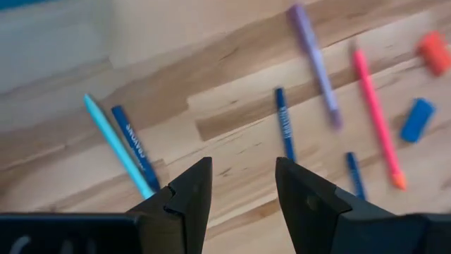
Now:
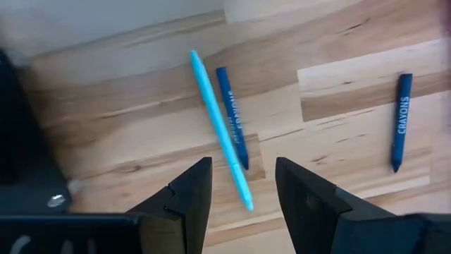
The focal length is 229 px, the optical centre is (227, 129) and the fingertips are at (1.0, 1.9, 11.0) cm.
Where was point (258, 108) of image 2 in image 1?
[158, 136]
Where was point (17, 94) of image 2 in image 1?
out of view
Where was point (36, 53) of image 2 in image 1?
out of view
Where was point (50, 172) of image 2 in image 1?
out of view
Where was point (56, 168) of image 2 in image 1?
out of view
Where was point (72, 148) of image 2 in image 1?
out of view
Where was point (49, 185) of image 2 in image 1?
out of view
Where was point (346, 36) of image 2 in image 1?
[222, 64]
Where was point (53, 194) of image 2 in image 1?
out of view
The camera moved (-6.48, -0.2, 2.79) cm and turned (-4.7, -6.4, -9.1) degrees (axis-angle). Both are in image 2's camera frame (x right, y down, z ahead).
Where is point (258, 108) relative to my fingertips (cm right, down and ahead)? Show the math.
Match in image 1: (158, 136)
Lens distortion: small
Without the rotation = (158, 136) rotated by (4.7, 6.4, 9.1) degrees = (186, 109)
Shift in x = 186 − 258 = -72 px
Pixels from centre = 186 − 227 = -41 px
Depth = (focal length × move right − pixels from centre × move ahead) ÷ shift = (229 × (-6.48) − (-41) × 2.79) ÷ (-72) = (-1483.92 − (-114.39)) ÷ (-72) = -1369.53 ÷ (-72) = 19.0 cm
Right of the camera = (x − centre x) × depth ÷ focal length = (258 − 227) × 19.0 ÷ 229 = 2.6 cm
Down from the camera = (y − centre y) × depth ÷ focal length = (108 − 129) × 19.0 ÷ 229 = -1.7 cm
From the fingertips = (right, down, depth) − fingertips = (2.6, -1.7, 19.0) − (1.0, 1.9, 11.0) = (1.6, -3.6, 8.0) cm
Would the fingertips close on that exact spot? no
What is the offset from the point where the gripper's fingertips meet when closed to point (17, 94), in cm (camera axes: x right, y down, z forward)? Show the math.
Match in image 1: out of view, so can't triangulate
Estimated depth ≈ 17.1 cm
Right of the camera ≈ -15.9 cm
Down from the camera ≈ -2.6 cm
From the fingertips = (right, down, depth) − fingertips = (-15.9, -2.6, 17.1) − (1.0, 1.9, 11.0) = (-16.9, -4.5, 6.1) cm
Would the fingertips close on that exact spot? no
